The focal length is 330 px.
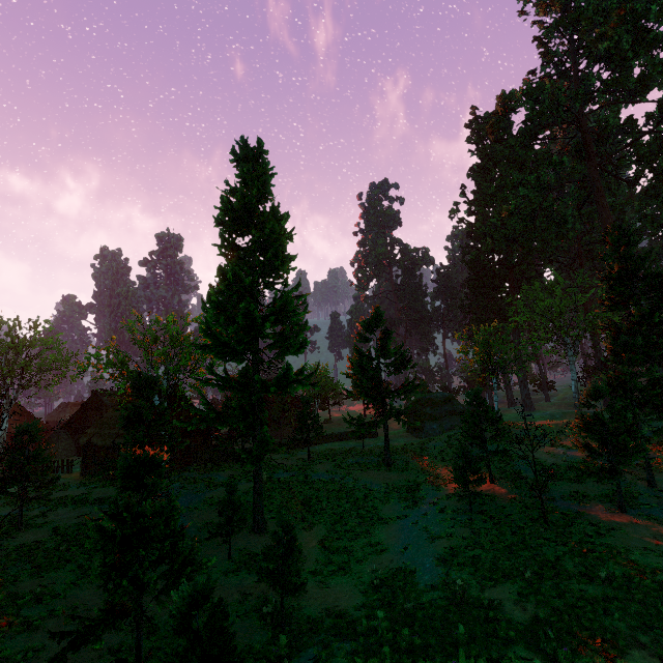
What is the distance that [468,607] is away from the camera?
1092 centimetres

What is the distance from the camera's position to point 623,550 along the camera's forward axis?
12742 mm

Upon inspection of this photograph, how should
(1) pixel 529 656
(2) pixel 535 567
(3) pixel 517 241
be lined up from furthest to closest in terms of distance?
(3) pixel 517 241
(2) pixel 535 567
(1) pixel 529 656

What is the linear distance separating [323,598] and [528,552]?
8695mm

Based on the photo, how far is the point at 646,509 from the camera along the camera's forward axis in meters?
16.2

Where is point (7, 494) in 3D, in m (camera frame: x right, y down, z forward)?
(-18.02, 9.08, 18.45)

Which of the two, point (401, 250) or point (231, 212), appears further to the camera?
point (401, 250)

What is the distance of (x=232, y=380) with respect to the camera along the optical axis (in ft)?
70.6

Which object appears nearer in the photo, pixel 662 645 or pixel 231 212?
pixel 662 645

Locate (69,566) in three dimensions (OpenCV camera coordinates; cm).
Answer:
(-1198, 1075, 1519)

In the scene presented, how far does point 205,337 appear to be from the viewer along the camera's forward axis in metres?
19.1

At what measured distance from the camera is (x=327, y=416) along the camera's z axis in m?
68.4

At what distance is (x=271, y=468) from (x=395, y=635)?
21.7m

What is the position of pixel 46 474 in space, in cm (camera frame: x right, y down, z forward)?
(-1686, 847, 1958)

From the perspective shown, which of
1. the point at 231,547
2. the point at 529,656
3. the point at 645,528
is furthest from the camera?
the point at 231,547

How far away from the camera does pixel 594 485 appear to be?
1977cm

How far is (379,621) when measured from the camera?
34.2ft

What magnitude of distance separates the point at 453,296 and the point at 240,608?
6417 centimetres

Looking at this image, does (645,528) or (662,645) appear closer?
(662,645)

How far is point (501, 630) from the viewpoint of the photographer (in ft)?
30.0

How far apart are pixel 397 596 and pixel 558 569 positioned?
6.11 meters

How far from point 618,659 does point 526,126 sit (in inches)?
1743

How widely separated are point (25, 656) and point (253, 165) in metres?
24.6
